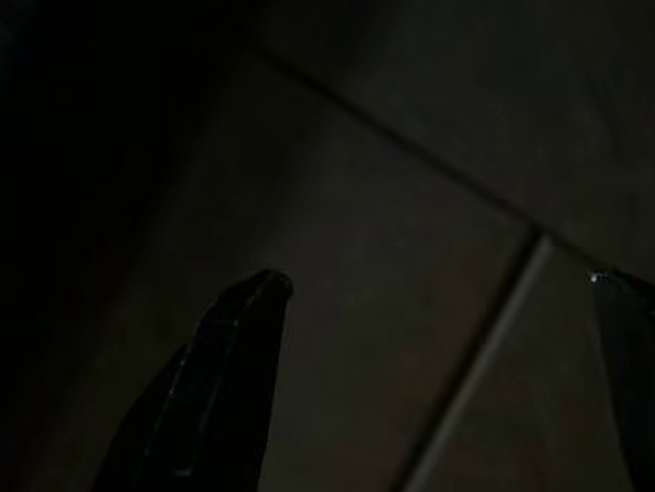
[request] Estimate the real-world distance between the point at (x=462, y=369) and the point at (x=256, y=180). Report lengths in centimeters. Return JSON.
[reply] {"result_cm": 16.6}
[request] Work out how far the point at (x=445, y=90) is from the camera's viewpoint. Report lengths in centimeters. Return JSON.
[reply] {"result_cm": 29.6}
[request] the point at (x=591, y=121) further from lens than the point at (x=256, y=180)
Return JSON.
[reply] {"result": true}
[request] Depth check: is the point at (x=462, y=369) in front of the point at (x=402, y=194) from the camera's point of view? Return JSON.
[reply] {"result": false}
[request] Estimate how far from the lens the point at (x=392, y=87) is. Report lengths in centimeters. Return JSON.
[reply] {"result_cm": 28.8}
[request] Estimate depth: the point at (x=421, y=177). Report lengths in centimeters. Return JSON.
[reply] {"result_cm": 31.1}
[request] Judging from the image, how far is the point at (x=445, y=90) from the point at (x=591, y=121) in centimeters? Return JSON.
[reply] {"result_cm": 9.4}
